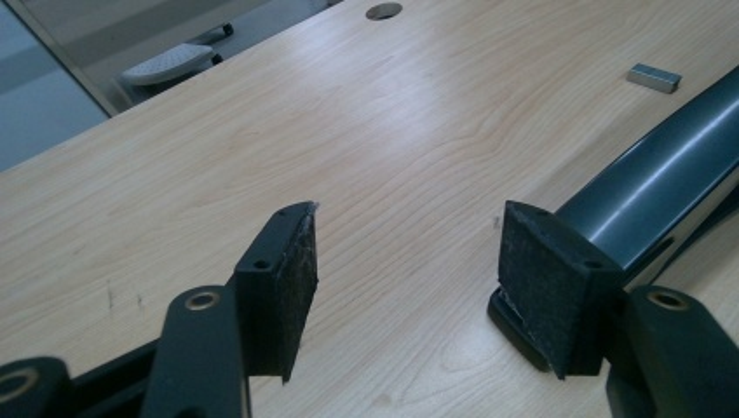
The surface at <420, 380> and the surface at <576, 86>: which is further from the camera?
The surface at <576, 86>
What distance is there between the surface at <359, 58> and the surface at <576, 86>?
0.227 m
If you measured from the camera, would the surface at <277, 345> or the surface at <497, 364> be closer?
The surface at <277, 345>
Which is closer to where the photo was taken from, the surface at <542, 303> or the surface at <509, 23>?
The surface at <542, 303>
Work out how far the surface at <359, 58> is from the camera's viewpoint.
0.431 m
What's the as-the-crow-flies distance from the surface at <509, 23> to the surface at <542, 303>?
0.417 m
